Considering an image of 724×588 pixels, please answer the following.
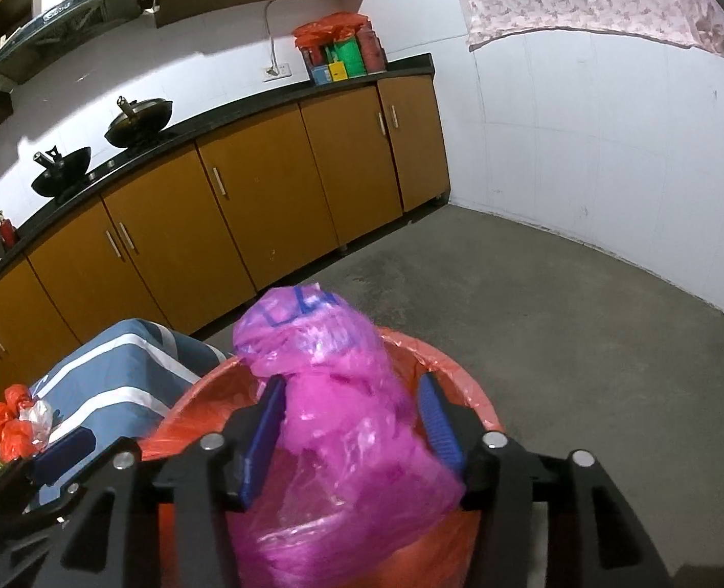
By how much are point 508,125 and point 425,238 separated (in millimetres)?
671

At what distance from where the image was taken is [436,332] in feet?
3.075

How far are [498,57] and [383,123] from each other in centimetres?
62.1

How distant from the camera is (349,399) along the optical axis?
0.087 metres

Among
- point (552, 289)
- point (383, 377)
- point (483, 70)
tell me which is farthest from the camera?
point (483, 70)

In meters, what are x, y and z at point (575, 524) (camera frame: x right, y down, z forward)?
(0.047, 0.050, 0.042)

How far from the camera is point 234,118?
0.903 metres

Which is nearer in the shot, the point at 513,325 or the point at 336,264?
the point at 513,325

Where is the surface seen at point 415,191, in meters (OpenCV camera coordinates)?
(0.273, -0.514, 1.511)

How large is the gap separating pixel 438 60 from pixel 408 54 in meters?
0.212

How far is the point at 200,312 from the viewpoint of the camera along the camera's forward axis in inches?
43.72

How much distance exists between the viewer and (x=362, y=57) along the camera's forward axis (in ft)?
4.465

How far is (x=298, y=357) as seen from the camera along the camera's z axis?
0.348ft

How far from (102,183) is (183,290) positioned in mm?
514

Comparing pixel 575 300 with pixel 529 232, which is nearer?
pixel 575 300

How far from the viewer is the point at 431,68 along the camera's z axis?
1.242 meters

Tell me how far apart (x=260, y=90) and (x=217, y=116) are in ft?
0.912

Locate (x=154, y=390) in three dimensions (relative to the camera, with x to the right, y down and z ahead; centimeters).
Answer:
(-25.8, 11.9, 31.4)

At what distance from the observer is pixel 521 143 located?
113.3cm

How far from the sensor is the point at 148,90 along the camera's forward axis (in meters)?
1.027

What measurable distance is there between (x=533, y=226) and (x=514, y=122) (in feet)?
1.636

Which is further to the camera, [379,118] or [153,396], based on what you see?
[379,118]

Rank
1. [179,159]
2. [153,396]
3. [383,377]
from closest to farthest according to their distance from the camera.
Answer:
[383,377] → [153,396] → [179,159]
